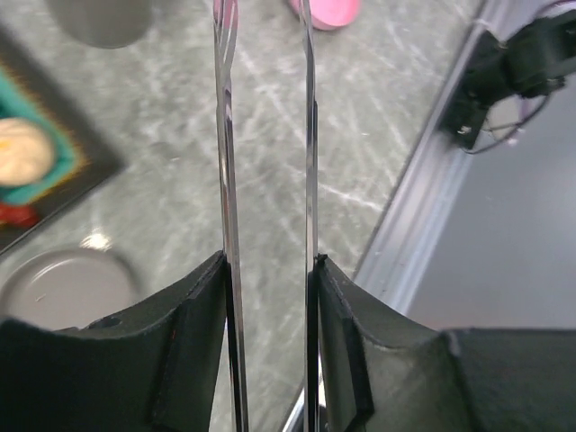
Operator: Let me know the depth of the surface at (81, 322). Round it.
Robot: ~13 in
Operator: Which of the surface at (481, 300) or the surface at (123, 238) is the shorter distance from the camera?
Robot: the surface at (123, 238)
Operator: Tell me the distance from the camera to the surface at (312, 60). Round it.
Robot: ~17 in
Operator: Find the distance between the surface at (411, 220) and the surface at (81, 322). Round it.
Robot: ~16 in
Operator: Give me the depth of the surface at (369, 240). Round it.
Robot: ~18 in
Operator: How far back from the lens is the surface at (411, 220)? Round it.
Robot: ~19 in
